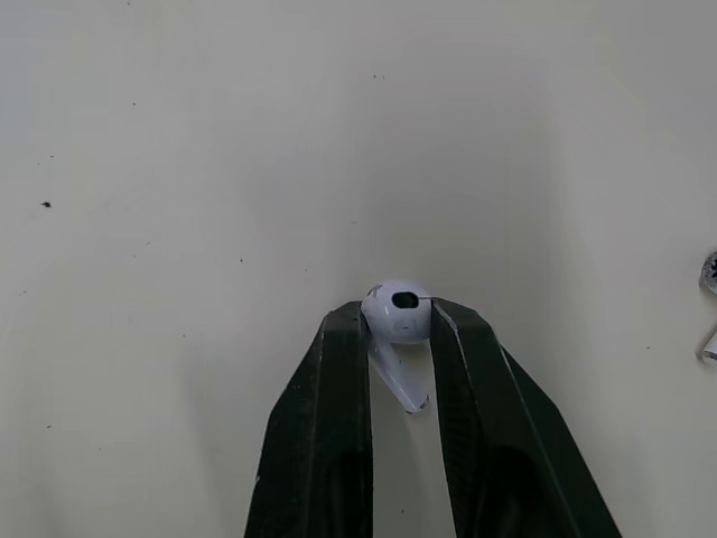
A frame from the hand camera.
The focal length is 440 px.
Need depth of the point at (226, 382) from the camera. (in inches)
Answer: I'd estimate 4.0 in.
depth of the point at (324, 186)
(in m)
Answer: The camera is 0.110 m from the point at (324, 186).
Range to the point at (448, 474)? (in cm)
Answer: Depth: 7.6 cm.
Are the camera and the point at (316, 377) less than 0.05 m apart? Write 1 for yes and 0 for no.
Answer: 0
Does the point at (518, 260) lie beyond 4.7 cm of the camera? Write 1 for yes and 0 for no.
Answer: 1
